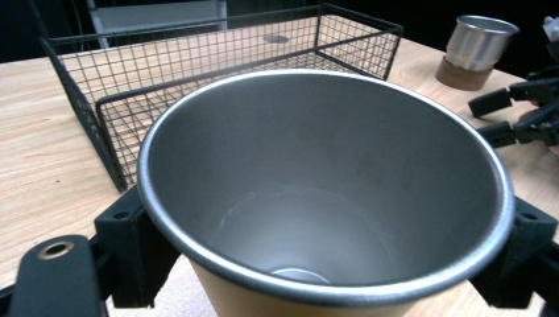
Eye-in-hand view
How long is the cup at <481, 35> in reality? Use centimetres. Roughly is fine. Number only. 11
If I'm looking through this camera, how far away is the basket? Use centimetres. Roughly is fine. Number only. 37
